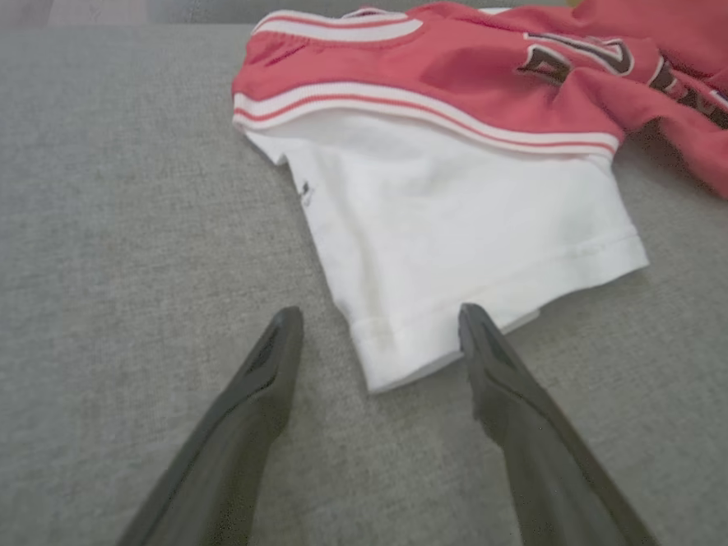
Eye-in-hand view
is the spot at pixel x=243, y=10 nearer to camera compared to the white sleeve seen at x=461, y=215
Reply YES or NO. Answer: NO
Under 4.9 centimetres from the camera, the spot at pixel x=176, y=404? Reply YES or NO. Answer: NO
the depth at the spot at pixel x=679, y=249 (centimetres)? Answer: 15.1
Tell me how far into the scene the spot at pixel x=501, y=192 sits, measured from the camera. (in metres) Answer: 0.145
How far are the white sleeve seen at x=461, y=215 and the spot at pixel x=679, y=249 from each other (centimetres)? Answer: 9.2
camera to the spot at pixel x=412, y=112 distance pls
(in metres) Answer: 0.156
